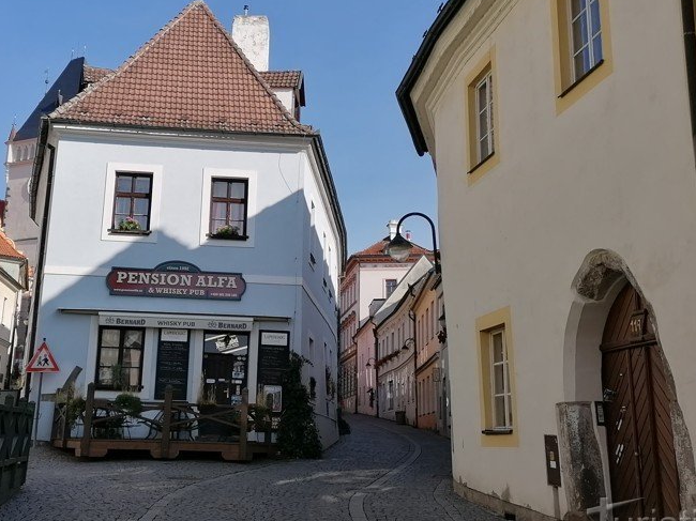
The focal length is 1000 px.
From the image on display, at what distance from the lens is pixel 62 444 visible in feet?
65.1

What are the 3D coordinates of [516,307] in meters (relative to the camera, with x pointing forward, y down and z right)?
(11.46, 0.52, 1.88)

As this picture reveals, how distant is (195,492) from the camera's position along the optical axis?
13.5 m

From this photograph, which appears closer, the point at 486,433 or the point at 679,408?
the point at 679,408

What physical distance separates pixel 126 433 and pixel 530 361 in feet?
37.7

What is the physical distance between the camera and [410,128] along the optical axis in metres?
17.7

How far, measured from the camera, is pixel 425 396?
4204 centimetres

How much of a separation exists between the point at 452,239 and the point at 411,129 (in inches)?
158

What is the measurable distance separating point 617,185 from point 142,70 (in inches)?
703

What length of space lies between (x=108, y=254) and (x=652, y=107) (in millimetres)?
16073

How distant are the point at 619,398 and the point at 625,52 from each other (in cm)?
325

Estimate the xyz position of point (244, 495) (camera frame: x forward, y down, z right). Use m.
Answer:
(13.33, 3.07, -1.36)

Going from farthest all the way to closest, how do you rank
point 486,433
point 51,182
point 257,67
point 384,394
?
point 384,394 → point 257,67 → point 51,182 → point 486,433

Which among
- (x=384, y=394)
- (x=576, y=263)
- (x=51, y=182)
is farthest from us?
(x=384, y=394)

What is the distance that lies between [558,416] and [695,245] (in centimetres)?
308

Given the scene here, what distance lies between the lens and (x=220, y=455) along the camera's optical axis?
20.2 metres

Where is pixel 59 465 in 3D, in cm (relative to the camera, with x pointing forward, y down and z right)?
(1729, 352, -496)

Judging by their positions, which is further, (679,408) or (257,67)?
(257,67)

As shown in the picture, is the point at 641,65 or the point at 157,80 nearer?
the point at 641,65

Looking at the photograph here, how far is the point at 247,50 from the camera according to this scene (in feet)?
98.9

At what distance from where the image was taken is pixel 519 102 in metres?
11.5

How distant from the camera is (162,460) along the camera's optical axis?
757 inches

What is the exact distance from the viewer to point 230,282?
2243 cm
